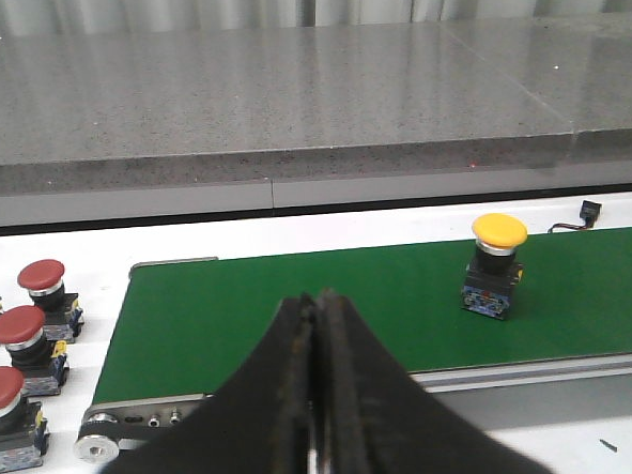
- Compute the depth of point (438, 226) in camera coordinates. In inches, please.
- 25.4 in
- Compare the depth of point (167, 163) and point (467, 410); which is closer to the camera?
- Point (467, 410)
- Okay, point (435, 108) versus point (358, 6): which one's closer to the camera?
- Point (435, 108)
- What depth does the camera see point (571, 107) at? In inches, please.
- 27.7 in
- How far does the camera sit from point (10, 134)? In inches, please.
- 26.1 in
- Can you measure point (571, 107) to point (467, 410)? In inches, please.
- 18.5 in
